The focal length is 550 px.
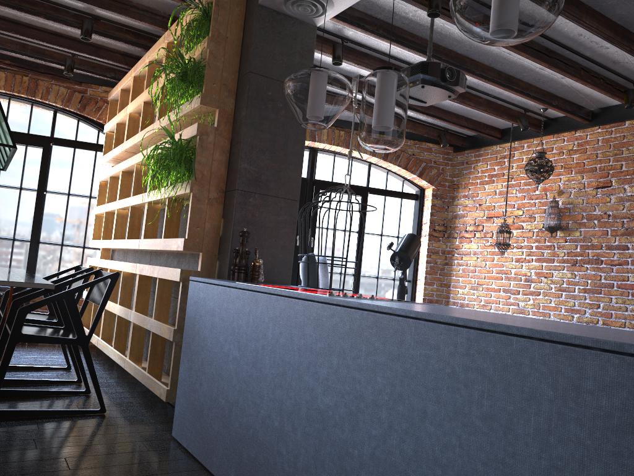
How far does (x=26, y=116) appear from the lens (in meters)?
38.6

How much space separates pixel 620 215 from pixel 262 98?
3520 millimetres

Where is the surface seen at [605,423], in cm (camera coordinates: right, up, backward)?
(52, -33, -99)

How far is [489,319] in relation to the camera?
1.36 metres

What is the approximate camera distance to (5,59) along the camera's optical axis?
5.26m

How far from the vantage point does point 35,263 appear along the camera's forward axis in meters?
5.53

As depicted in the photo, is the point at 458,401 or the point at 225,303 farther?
the point at 225,303

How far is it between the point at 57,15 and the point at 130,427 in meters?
3.09

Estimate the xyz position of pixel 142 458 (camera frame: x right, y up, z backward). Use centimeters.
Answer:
(-80, -99, -252)

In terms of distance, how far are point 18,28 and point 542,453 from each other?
491 centimetres

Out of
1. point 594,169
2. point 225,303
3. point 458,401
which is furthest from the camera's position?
point 594,169

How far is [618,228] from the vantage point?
487 centimetres

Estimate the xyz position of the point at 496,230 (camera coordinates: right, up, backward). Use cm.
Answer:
(183, 11, -561)

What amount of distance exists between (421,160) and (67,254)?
3842 centimetres

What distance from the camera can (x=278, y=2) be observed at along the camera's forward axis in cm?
304

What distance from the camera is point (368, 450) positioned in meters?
1.53

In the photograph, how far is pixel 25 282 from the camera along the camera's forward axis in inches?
106

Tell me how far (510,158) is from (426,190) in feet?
4.25

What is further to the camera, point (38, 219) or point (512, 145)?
point (512, 145)

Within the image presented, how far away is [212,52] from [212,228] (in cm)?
100

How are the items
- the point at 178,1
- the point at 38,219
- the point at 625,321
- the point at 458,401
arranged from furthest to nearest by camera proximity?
1. the point at 38,219
2. the point at 625,321
3. the point at 178,1
4. the point at 458,401

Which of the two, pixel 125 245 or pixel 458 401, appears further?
pixel 125 245

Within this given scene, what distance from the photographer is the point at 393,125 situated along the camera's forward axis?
7.26 feet
